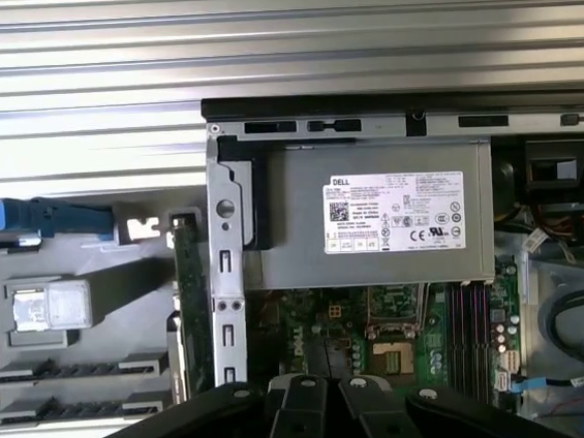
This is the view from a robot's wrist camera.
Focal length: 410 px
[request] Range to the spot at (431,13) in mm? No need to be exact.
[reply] 380 mm
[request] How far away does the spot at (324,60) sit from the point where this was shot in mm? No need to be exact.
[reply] 380 mm
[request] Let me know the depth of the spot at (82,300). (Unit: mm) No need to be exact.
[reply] 235 mm
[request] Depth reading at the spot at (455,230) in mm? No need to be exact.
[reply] 223 mm
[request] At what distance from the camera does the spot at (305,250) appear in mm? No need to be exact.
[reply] 222 mm
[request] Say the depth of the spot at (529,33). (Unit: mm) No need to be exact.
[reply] 379 mm
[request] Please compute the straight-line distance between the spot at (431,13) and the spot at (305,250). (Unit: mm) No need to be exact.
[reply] 288 mm
